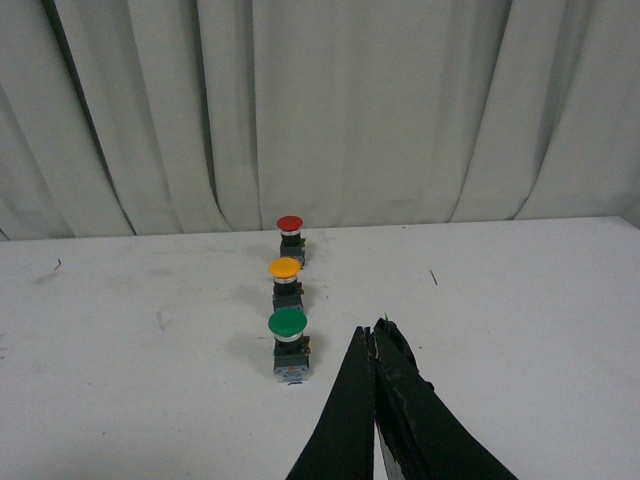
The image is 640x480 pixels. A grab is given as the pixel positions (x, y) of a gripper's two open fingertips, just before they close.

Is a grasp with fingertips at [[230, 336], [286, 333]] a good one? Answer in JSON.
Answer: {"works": false, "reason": "finger_hits_object"}

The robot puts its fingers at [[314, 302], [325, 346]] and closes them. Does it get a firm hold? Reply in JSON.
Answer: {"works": false, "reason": "slips"}

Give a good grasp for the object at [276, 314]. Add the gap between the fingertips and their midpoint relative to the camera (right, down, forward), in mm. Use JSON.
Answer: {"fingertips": [[260, 345], [318, 339]], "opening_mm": 59, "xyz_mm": [-32, 100, 408]}

